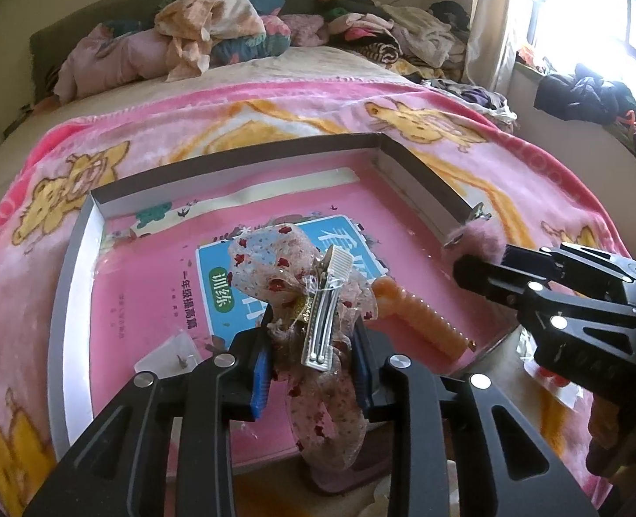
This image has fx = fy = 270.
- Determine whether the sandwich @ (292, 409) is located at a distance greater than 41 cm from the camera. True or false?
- I'd need a view that shows the sandwich, and this one doesn't.
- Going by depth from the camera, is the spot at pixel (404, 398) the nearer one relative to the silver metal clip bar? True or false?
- true
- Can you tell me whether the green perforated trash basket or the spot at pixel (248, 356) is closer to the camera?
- I don't see any green perforated trash basket in this image.
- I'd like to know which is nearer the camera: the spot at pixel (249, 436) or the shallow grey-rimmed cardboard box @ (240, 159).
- I'd say the spot at pixel (249, 436).
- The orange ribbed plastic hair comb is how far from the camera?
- About 14.9 cm from the camera.
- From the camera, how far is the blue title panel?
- Its depth is about 16.1 cm.
